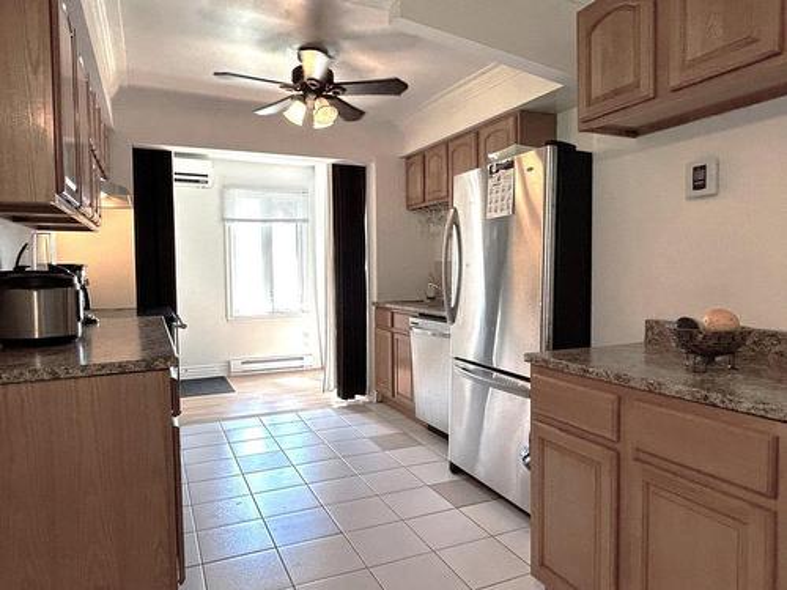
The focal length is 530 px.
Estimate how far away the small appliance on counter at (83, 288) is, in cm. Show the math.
Edges: (57, 263), (96, 323)
Physical size ≈ 41.8 cm
Size in the image = √((96 - 57)² + (323 - 263)²) = 72 px
Depth = focal length · physical size / size in the image = 530 · 41.8 / 72 = 307.7 cm
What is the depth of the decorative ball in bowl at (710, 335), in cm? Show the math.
Edges: (673, 336), (747, 336)
Physical size ≈ 21.9 cm
Size in the image = 747 - 673 = 74 px
Depth = focal length · physical size / size in the image = 530 · 21.9 / 74 = 156.9 cm
